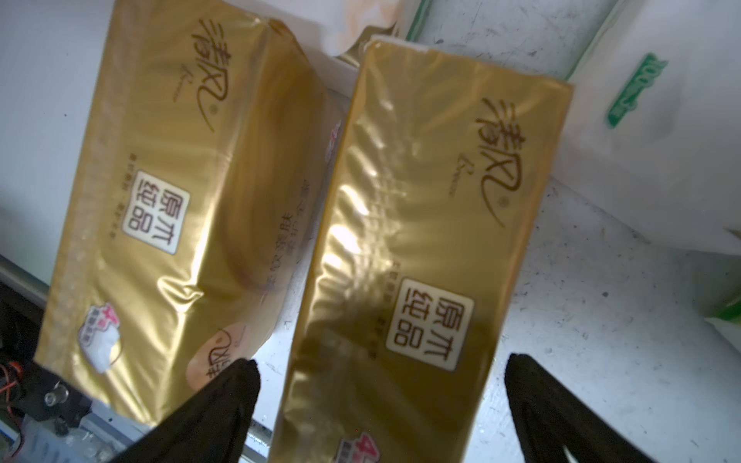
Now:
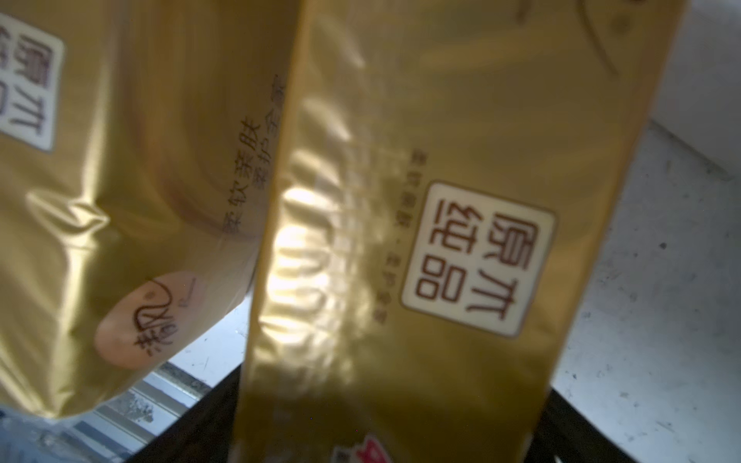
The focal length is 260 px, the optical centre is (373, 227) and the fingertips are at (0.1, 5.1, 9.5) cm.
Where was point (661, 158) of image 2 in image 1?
[597, 226]
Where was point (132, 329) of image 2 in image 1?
[206, 364]
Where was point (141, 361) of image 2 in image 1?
[207, 386]
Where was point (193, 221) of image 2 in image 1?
[248, 287]
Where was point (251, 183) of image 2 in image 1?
[285, 253]
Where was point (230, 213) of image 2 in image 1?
[270, 276]
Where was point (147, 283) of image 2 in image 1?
[218, 331]
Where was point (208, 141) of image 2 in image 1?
[263, 234]
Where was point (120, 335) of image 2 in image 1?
[199, 369]
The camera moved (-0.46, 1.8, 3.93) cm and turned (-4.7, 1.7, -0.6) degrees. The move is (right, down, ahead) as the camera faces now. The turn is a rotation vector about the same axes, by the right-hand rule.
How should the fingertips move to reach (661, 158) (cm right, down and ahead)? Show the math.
Same point in image 1: (597, 226)
Lens distortion: small
With the camera's turn undone = (597, 226) rotated by (4.7, -1.7, 0.6) degrees = (585, 207)
Shift in x = 585 − 661 = -76 px
Pixels from centre = 585 − 373 = 212 px
Depth = (focal length × move right − pixels from centre × move ahead) ÷ shift = (260 × (-0.46) − 212 × 3.93) ÷ (-76) = (-119.6 − 833.16) ÷ (-76) = -952.76 ÷ (-76) = 12.5 cm
Right of the camera ≈ 13.9 cm
Down from the camera ≈ -3.1 cm
Offset = (right, down, depth) − fingertips = (13.9, -3.1, 12.5) − (0.1, 5.1, 9.5) = (13.8, -8.2, 3.0) cm
Would closing now pinch that exact spot? no
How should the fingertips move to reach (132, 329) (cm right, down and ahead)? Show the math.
Same point in image 1: (206, 364)
Lens distortion: small
With the camera's turn undone = (206, 364) rotated by (4.7, -1.7, 0.6) degrees = (200, 338)
Shift in x = 200 − 132 = 68 px
Pixels from centre = 200 − 373 = -173 px
Depth = (focal length × move right − pixels from centre × move ahead) ÷ shift = (260 × (-0.46) − (-173) × 3.93) ÷ 68 = (-119.6 − (-679.89)) ÷ 68 = 560.29 ÷ 68 = 8.2 cm
Right of the camera ≈ -7.7 cm
Down from the camera ≈ 3.0 cm
Offset = (right, down, depth) − fingertips = (-7.7, 3.0, 8.2) − (0.1, 5.1, 9.5) = (-7.8, -2.1, -1.3) cm
Would closing now pinch that exact spot? no
